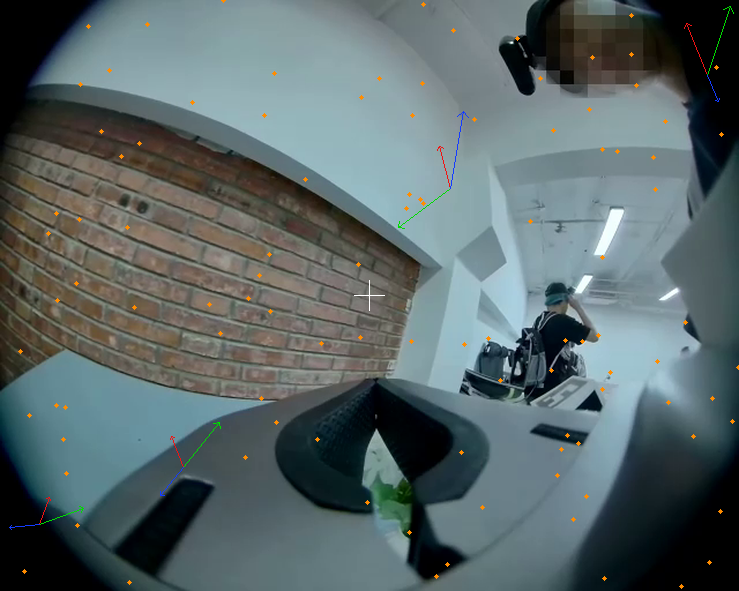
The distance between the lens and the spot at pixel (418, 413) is 7.0 cm.
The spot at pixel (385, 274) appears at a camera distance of 74.4 cm.
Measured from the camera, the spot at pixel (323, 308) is 57.5 cm away.
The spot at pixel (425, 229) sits 68.9 cm from the camera.
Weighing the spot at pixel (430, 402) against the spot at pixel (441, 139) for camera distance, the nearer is the spot at pixel (430, 402).
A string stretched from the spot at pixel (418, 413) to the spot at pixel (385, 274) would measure 68.9 cm.
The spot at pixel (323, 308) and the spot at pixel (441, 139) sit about 112.7 cm from each other.
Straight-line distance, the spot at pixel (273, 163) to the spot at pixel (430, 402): 56.9 cm.
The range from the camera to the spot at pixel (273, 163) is 36.1 cm.
